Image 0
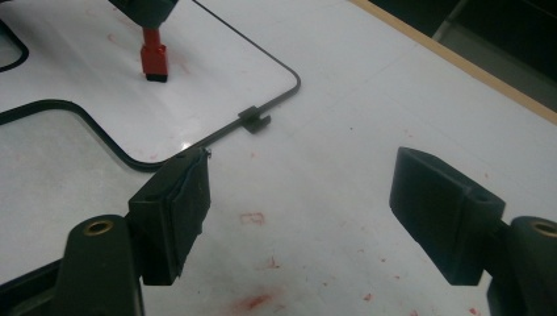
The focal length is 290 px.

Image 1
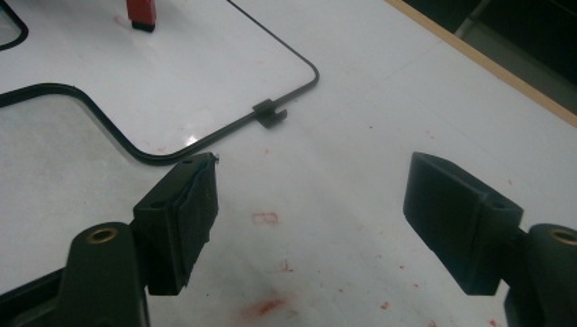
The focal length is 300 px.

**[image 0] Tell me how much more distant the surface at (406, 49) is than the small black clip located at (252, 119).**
0.149 meters.

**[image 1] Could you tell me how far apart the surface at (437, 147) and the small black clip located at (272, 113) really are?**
0.138 meters.

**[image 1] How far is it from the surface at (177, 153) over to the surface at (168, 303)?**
0.077 meters.

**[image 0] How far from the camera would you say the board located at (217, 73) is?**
0.232 meters.

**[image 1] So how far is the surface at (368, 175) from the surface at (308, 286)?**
0.088 meters.

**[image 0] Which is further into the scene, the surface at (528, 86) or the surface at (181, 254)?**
The surface at (528, 86).

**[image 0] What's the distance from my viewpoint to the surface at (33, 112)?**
0.170 meters.

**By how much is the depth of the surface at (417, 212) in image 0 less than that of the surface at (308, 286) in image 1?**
0.058 meters.

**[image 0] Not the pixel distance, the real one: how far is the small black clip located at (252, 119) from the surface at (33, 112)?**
0.134 meters.

